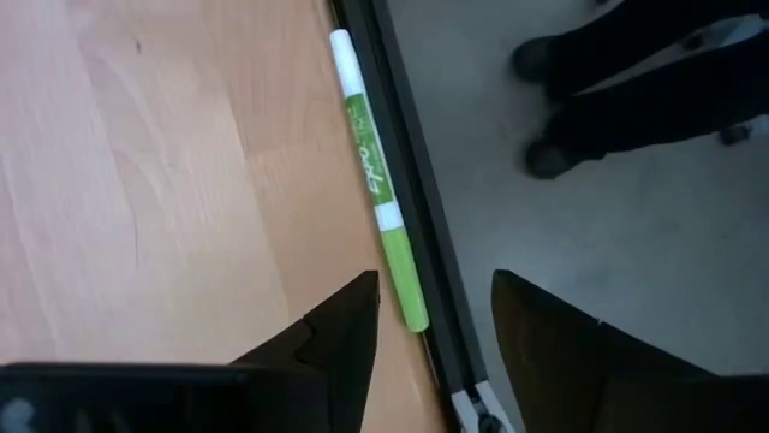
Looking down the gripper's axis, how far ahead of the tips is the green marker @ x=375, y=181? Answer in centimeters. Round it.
7 cm more.

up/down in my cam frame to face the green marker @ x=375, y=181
Shift up.

